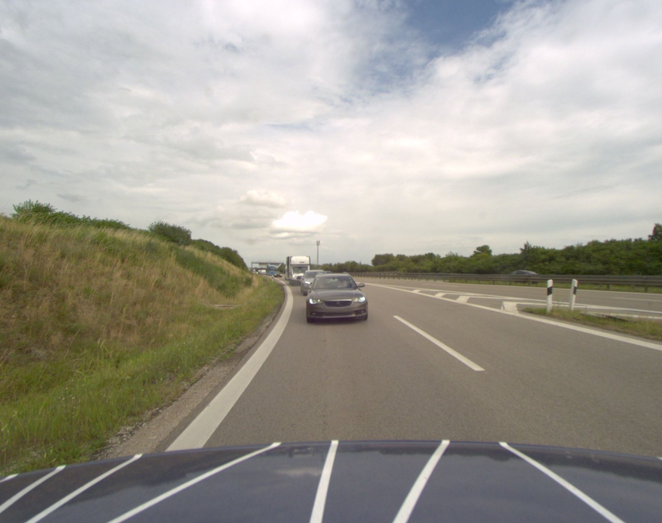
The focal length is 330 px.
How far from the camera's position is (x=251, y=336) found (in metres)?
8.88

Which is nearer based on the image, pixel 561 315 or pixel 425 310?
pixel 561 315

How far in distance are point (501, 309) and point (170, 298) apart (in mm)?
13258

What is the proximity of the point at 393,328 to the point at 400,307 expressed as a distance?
4638mm

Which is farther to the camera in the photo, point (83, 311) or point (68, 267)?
point (68, 267)

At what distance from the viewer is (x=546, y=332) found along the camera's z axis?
309 inches

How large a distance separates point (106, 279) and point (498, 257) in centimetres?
5768

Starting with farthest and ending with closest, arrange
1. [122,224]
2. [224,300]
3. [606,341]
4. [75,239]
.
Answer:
[122,224] > [224,300] > [75,239] > [606,341]

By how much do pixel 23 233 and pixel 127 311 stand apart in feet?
15.3

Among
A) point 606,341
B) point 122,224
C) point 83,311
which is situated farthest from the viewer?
point 122,224

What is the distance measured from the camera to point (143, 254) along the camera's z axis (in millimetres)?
18562

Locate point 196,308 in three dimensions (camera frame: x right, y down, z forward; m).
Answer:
(-5.77, 2.06, 14.15)

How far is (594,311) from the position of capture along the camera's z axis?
1101 centimetres

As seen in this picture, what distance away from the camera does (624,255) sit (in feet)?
122

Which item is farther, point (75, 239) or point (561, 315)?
point (75, 239)

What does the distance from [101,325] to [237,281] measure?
1874 cm

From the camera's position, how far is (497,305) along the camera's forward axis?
1347 centimetres

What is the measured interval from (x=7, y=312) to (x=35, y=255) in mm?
3770

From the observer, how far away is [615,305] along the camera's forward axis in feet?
40.5

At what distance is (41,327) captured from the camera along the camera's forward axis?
7.24m

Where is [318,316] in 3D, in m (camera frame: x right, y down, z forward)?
(-0.34, 1.57, 9.23)

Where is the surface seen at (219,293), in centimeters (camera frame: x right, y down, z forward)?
(-739, 215, 2182)

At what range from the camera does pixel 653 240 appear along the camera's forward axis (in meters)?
37.7
